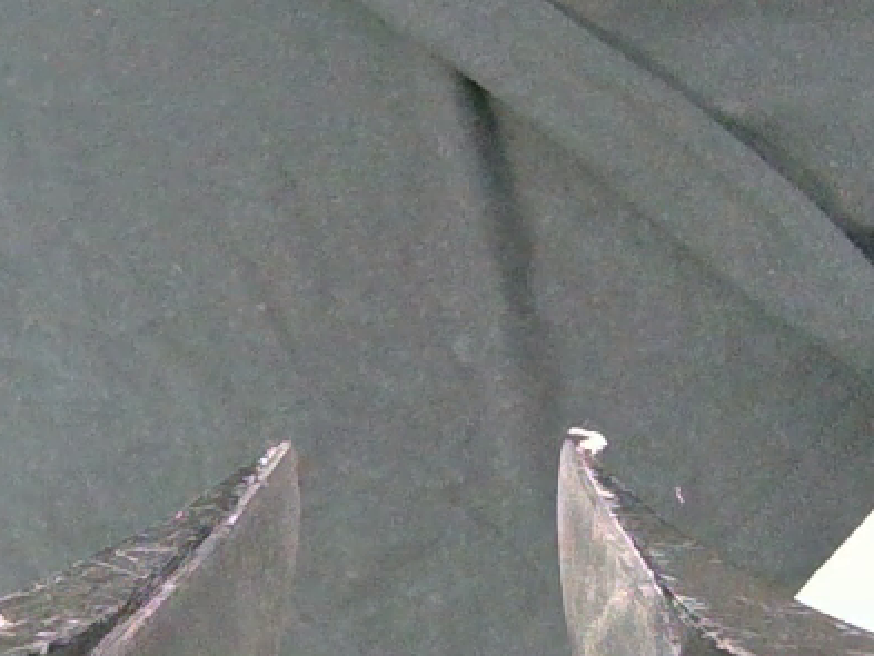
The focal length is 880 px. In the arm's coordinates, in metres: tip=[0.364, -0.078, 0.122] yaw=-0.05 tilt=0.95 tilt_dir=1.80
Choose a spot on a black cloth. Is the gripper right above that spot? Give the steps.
Black cloth: at (163, 152)
Spot straight below the gripper: (575, 432)
Gap right in the image ≈ -0.146 m
Gap up in the image ≈ 0.094 m
Image right, in the arm's axes = (cos(yaw), sin(yaw)) = (cos(-0.05), sin(-0.05)) = (0.999, -0.050)
Image up, in the arm's axes = (-sin(yaw), cos(yaw)) = (0.050, 0.999)
Move = gap right * image right + gap up * image up = -0.146 * (0.999, -0.050) + 0.094 * (0.050, 0.999) = (-0.141, 0.101) m
Target = tip + move = (0.364, -0.078) + (-0.141, 0.101) = (0.223, 0.023) m
Length of the move = sqrt((-0.141)^2 + 0.101^2) = 0.173 m
Lined up (within 0.02 m)? 0.173 >= 0.02, so no
